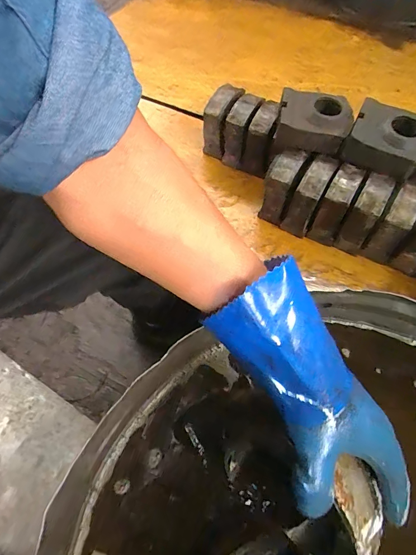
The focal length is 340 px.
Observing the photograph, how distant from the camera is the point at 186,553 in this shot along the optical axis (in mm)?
335

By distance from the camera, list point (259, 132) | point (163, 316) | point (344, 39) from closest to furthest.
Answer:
1. point (163, 316)
2. point (259, 132)
3. point (344, 39)

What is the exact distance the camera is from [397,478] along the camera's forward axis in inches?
10.52

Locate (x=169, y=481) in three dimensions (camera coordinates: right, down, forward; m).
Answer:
(-0.042, 0.224, 0.370)

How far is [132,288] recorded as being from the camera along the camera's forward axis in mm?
377

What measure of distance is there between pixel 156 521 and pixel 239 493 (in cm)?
9.1

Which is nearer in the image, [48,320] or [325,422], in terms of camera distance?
[325,422]

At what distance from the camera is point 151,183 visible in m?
0.230

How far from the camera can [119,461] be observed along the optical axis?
0.381 metres

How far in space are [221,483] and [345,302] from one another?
0.251 m

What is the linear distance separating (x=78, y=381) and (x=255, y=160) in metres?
0.777

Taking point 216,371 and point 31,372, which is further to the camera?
point 31,372

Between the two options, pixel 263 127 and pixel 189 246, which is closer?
pixel 189 246

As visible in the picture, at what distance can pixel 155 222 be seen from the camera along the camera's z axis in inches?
9.17

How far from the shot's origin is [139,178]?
22.6 centimetres

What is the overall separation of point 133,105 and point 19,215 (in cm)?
17.1

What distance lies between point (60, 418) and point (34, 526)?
17.5cm

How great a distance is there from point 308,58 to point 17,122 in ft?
5.361

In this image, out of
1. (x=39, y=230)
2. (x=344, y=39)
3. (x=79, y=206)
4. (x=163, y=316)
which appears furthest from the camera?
(x=344, y=39)

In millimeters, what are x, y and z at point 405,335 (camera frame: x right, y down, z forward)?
(262, 77, 445)

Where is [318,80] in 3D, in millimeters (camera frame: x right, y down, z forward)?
(455, -806, 1379)

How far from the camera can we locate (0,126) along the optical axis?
0.629ft

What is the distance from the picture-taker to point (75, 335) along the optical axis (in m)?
0.781
